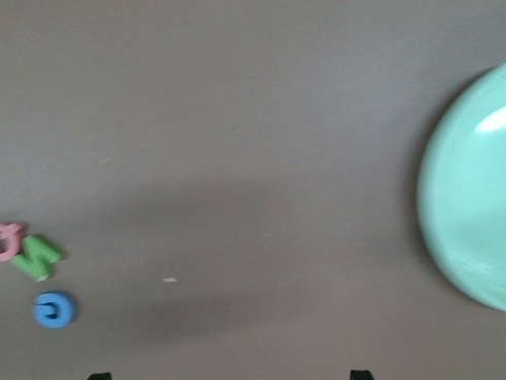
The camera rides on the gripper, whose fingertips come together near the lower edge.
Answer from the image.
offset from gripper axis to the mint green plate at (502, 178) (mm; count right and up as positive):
204, 84
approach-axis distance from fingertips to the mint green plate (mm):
156
